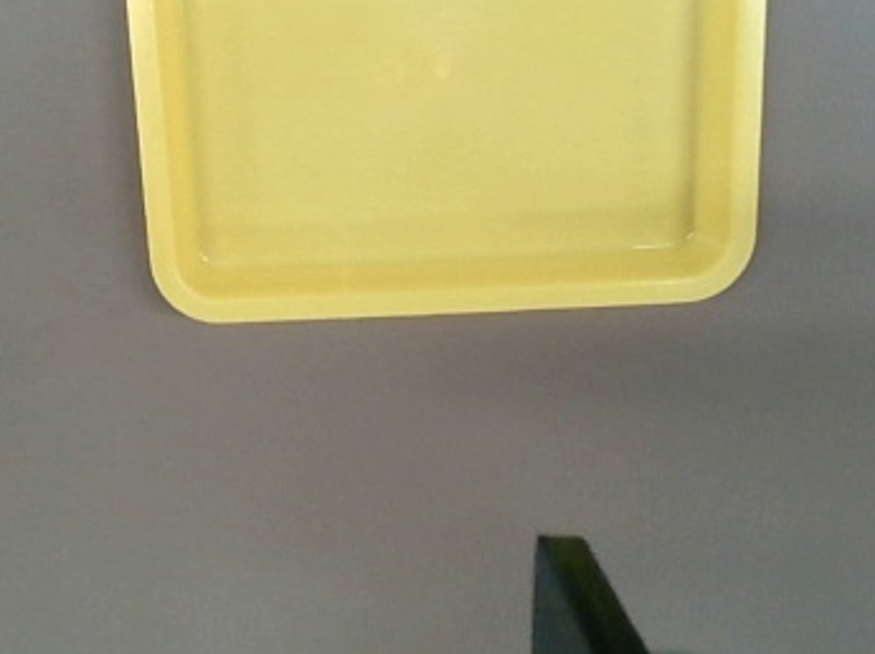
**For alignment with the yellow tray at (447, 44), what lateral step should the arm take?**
right by 84 mm

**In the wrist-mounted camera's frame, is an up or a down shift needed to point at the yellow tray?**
up

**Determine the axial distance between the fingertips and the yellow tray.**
~391 mm

